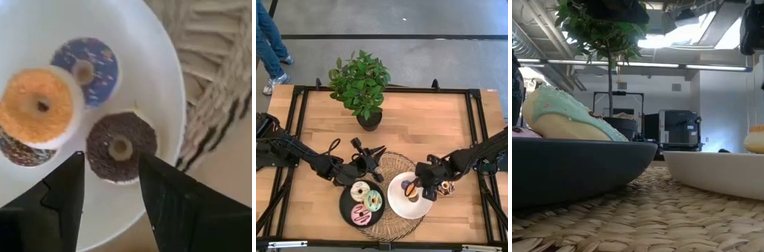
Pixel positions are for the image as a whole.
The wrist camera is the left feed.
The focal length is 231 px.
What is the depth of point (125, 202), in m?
0.14
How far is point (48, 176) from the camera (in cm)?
7.7
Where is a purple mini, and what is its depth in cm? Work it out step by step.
Pixel: (84, 67)
Edge pixels: (68, 41), (111, 93)
Size in the image = sqrt((111 - 68)**2 + (93 - 41)**2) = 67 px
Real size ~ 4.5 cm
Distance from the camera = focal length * real size / size in the image = 231 * 4.5 / 67 = 15.5 cm
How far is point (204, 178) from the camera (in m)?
0.16
